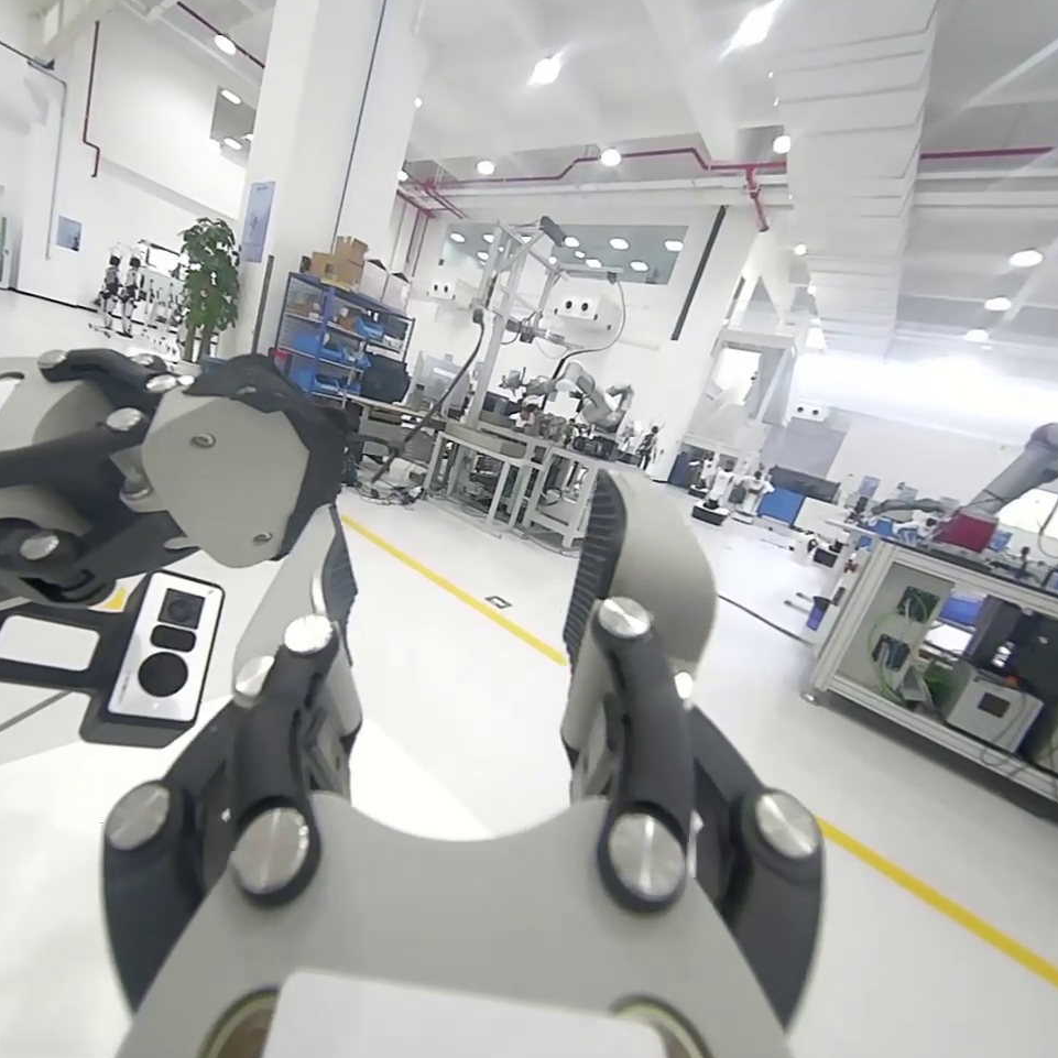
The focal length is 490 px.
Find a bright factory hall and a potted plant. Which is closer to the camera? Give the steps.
Bright factory hall: pixel (687, 318), depth ≈ 639.0 cm
Potted plant: pixel (207, 246), depth ≈ 496.8 cm
Comparison: 496.8 < 639.0
Closer to the camera: potted plant
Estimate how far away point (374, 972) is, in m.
0.05
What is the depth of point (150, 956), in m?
0.05
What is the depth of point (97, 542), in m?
0.12
